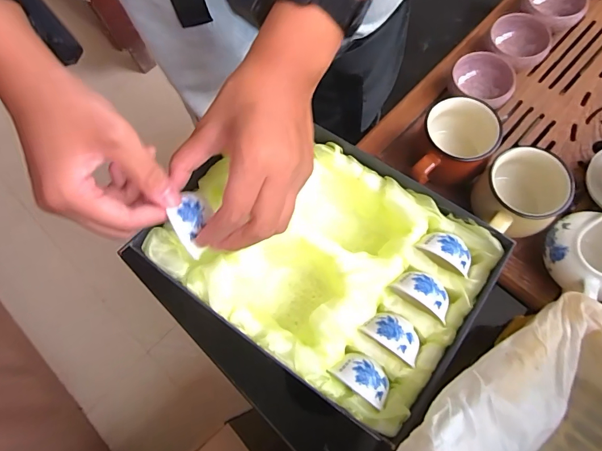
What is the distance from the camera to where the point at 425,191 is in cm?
32.8

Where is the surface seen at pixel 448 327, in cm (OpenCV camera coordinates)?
(11.1, 7.7, 29.7)

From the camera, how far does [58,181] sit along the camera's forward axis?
0.23 meters

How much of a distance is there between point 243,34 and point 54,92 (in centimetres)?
26.2

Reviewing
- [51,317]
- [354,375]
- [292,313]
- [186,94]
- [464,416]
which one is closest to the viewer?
[464,416]

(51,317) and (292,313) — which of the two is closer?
(292,313)

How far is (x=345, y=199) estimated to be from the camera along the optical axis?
1.227 ft

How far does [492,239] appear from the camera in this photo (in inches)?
12.26

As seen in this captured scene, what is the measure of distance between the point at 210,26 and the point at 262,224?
27.1 centimetres

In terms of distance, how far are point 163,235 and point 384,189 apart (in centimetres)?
19.0

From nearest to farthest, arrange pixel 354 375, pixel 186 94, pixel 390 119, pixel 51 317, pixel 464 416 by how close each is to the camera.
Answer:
pixel 464 416, pixel 354 375, pixel 390 119, pixel 186 94, pixel 51 317

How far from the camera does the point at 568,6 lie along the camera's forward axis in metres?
0.46

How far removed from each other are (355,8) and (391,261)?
0.18 meters

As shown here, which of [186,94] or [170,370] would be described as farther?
[170,370]

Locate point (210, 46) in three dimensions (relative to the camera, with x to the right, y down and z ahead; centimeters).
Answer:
(-9.9, -19.7, 43.8)

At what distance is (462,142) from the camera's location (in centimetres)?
41.7

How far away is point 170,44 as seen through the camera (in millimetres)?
437

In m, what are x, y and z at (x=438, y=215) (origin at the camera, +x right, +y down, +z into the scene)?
(0.112, -0.008, 0.323)

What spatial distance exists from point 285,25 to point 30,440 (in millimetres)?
821

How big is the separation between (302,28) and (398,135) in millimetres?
209

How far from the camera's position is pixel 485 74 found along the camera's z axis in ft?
1.43

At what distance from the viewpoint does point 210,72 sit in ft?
1.53

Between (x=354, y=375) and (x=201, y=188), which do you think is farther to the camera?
(x=201, y=188)
